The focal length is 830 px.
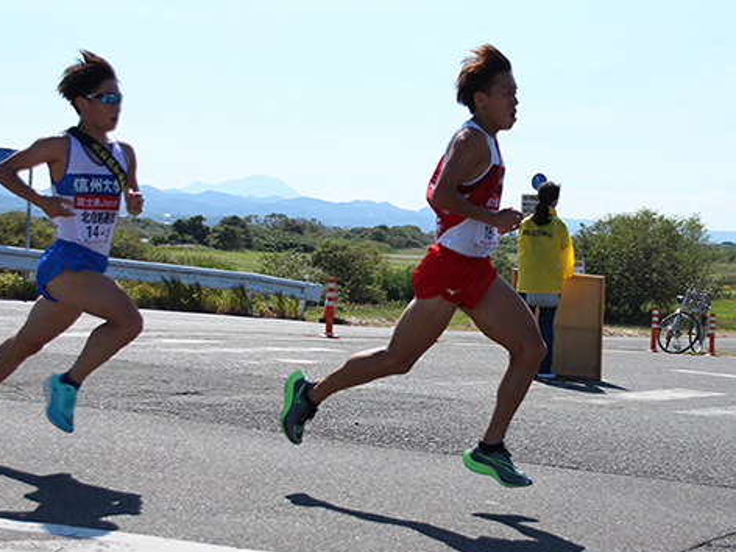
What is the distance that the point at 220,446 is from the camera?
15.2 feet

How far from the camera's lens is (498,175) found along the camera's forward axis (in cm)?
405

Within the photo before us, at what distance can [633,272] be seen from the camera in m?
40.9

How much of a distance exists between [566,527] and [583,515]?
24 cm

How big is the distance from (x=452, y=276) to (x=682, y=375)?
23.7 ft

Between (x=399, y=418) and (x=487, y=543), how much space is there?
248cm

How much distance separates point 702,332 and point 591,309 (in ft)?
36.6

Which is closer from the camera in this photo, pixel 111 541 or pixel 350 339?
pixel 111 541

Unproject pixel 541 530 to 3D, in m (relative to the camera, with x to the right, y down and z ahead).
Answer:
(0.72, 1.06, 3.44)

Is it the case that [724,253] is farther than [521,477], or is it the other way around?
[724,253]

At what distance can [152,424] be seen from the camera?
5.13 m

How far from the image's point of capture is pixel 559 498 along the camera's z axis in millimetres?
3965

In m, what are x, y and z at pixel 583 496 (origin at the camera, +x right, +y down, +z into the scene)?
(1.05, 1.07, 4.01)

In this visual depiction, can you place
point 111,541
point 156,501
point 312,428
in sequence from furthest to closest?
1. point 312,428
2. point 156,501
3. point 111,541

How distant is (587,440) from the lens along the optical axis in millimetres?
5345

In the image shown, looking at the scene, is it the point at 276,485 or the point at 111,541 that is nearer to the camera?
the point at 111,541

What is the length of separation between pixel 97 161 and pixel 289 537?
7.18ft

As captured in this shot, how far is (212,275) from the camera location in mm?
18635

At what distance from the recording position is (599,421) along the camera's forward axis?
6.10 m

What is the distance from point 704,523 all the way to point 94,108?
356 cm

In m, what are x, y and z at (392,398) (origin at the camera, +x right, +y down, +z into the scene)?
(0.19, 0.95, 6.48)

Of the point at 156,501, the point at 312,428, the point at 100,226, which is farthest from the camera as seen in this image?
the point at 312,428

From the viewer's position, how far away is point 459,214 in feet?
12.6
